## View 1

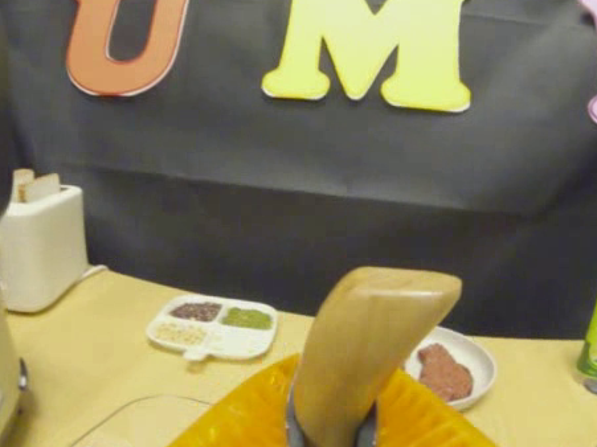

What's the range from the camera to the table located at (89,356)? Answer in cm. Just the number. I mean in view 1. 43.8
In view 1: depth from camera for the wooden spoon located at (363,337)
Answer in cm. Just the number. 9.2
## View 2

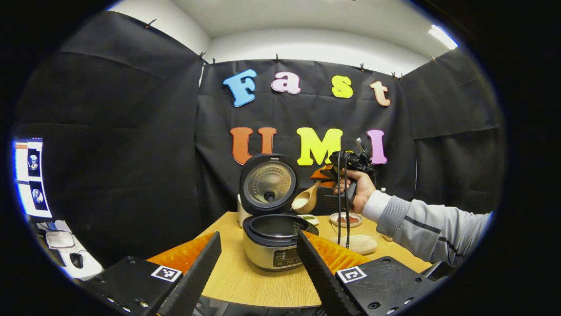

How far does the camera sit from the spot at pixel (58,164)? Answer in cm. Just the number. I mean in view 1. 78.8
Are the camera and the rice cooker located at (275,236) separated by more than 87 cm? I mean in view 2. no
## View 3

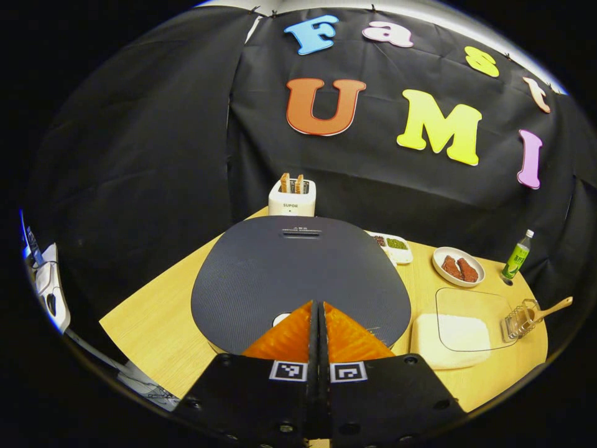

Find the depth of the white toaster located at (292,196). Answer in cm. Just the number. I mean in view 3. 49.3
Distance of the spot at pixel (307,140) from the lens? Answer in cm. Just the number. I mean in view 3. 67.9
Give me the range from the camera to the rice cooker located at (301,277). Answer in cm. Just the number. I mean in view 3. 18.1
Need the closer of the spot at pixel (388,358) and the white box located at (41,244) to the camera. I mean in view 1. spot at pixel (388,358)
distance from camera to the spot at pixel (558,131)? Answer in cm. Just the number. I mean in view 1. 60.5
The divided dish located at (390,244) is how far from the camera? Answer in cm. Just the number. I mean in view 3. 55.8
